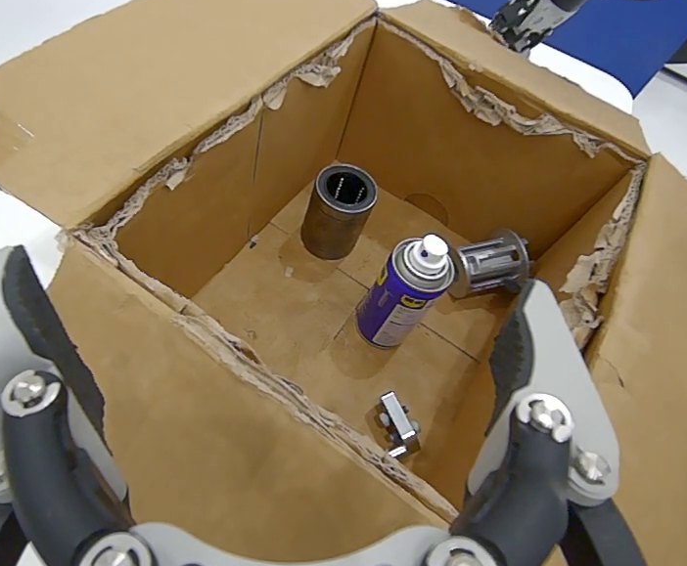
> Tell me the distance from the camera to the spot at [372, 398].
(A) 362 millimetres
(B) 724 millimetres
A
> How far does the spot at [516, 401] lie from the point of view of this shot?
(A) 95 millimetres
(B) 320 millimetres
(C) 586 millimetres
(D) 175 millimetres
A
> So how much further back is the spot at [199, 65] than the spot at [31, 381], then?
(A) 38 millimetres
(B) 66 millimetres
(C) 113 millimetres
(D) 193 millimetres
D
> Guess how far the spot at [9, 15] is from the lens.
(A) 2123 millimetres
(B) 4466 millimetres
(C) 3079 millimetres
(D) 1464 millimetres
D
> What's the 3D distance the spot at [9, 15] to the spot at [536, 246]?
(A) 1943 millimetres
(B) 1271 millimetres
A
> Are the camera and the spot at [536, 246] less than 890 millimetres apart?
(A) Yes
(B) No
A
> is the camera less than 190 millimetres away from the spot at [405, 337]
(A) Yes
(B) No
B
